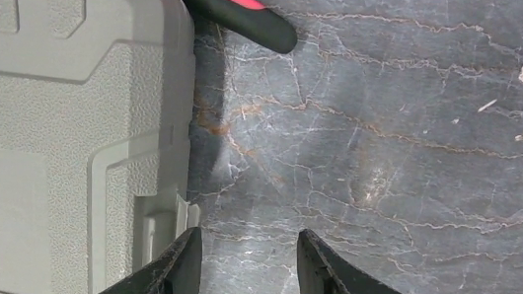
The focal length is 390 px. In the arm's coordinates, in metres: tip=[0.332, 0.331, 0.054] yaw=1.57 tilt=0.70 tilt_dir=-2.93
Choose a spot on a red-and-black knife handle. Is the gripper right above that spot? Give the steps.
Red-and-black knife handle: at (214, 0)
Where the gripper would land: (263, 211)
Offset right in the picture ≈ -0.017 m
Offset up in the picture ≈ 0.092 m
Picture right, in the arm's axes = (cos(yaw), sin(yaw)) = (cos(1.57), sin(1.57)) = (0.001, 1.000)
Picture up, in the arm's axes = (-sin(yaw), cos(yaw)) = (-1.000, 0.001)
Move = offset right · picture right + offset up · picture up = -0.017 · (0.001, 1.000) + 0.092 · (-1.000, 0.001) = (-0.092, -0.017) m
Goal = tip + move = (0.332, 0.331) + (-0.092, -0.017) = (0.240, 0.314) m
Distance to move = √((-0.092)² + (-0.017)²) = 0.094 m
Lined up (within 0.02 m)? 0.094 ≥ 0.02, so no
